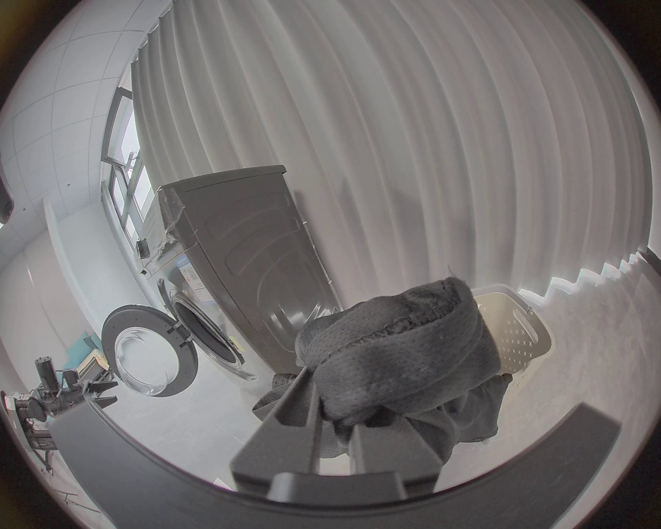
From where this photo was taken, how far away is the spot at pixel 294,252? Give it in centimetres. Roughly 53.7cm.
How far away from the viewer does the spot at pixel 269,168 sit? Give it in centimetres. About 48.3cm from the camera.
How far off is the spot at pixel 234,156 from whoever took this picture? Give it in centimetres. Estimated at 72.9cm.
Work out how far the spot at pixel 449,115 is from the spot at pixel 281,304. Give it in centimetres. It comes to 78.0cm.
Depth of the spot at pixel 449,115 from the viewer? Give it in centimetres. Roughly 40.6cm from the viewpoint.
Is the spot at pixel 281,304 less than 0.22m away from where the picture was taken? no
